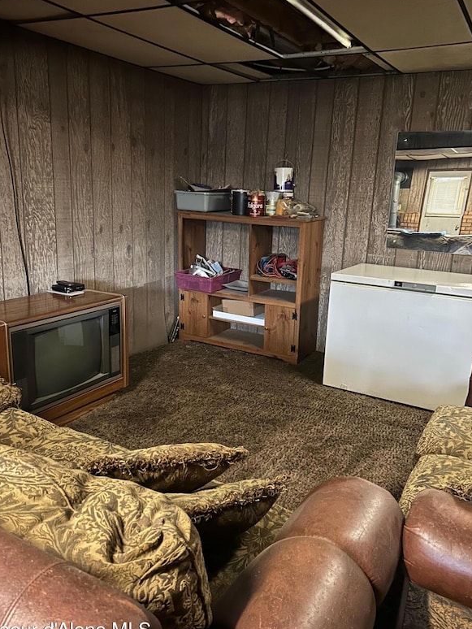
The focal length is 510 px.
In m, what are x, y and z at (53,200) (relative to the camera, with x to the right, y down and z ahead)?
(-1.12, -0.70, 3.14)

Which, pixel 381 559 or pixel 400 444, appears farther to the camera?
pixel 400 444

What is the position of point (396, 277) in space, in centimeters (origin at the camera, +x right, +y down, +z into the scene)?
(98, -23, 312)

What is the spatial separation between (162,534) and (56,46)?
3.07 metres

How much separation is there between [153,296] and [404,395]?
2050 millimetres

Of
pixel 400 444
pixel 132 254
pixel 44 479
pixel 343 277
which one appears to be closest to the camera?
pixel 44 479

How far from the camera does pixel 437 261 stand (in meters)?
3.51

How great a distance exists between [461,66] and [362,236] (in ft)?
4.02

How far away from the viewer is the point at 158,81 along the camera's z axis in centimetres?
376

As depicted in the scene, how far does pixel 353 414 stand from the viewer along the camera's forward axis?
302cm

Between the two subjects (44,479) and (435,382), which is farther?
(435,382)

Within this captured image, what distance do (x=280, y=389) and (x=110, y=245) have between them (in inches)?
60.8

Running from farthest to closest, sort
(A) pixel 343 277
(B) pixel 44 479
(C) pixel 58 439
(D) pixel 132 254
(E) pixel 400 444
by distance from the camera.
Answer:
1. (D) pixel 132 254
2. (A) pixel 343 277
3. (E) pixel 400 444
4. (C) pixel 58 439
5. (B) pixel 44 479

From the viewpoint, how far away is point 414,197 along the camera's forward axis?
11.5 ft

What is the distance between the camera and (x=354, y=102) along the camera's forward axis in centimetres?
362

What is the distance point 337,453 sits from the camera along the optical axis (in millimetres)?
2569

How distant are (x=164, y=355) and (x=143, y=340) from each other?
0.79 ft

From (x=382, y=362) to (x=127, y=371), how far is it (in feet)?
5.21

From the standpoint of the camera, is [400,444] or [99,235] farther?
[99,235]

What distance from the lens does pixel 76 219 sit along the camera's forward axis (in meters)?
3.32

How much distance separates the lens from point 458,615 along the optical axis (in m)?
1.46

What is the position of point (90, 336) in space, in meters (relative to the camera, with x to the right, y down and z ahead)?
(-0.82, 0.12, 2.91)

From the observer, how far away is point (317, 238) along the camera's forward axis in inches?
151
